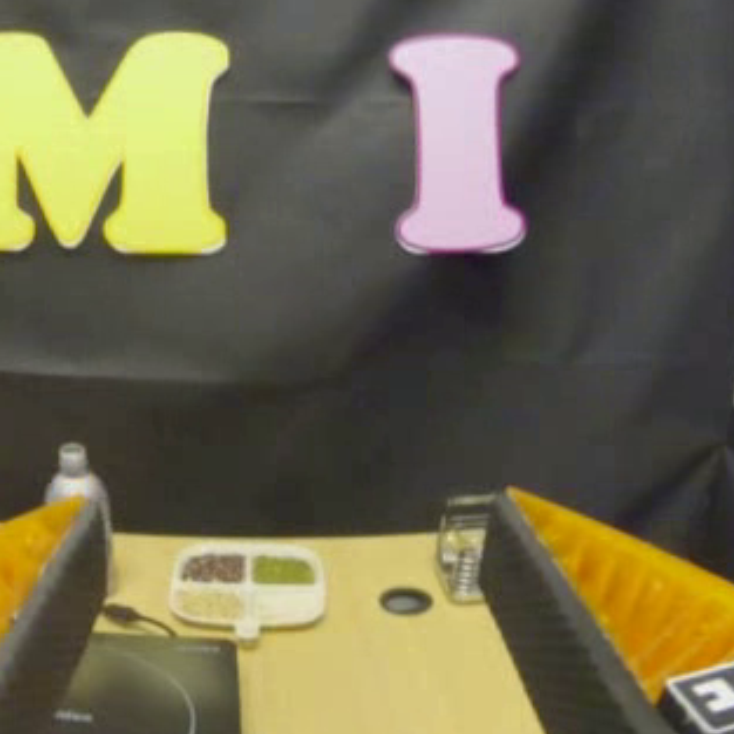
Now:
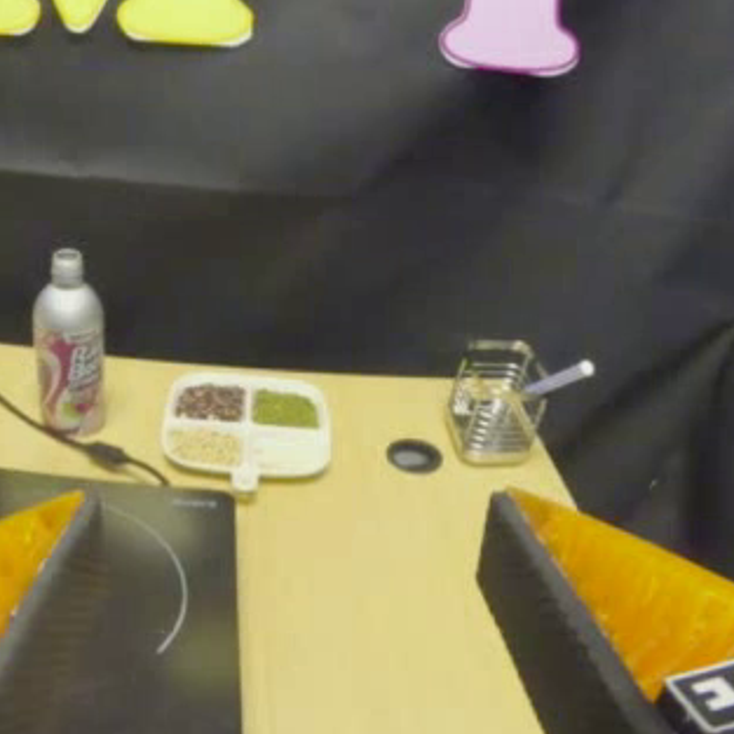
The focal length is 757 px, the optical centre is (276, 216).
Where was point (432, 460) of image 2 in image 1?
[423, 603]
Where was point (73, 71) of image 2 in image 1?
[69, 281]
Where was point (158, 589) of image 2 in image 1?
[168, 717]
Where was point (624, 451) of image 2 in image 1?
hidden
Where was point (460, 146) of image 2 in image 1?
[427, 323]
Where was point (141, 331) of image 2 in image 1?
[145, 511]
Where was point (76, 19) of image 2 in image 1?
[67, 235]
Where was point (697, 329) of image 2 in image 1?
[681, 458]
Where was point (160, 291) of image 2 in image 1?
[161, 476]
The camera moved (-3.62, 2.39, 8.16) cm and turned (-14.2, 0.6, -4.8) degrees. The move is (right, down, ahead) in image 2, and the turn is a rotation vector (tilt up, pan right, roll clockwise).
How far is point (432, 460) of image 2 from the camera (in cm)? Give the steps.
Same point in image 1: (423, 603)
Lens distortion: too large to triangulate
Estimated depth: about 66.5 cm
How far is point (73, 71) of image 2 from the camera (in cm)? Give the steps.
Same point in image 1: (69, 281)
Lens distortion: too large to triangulate
Estimated depth: about 80.6 cm
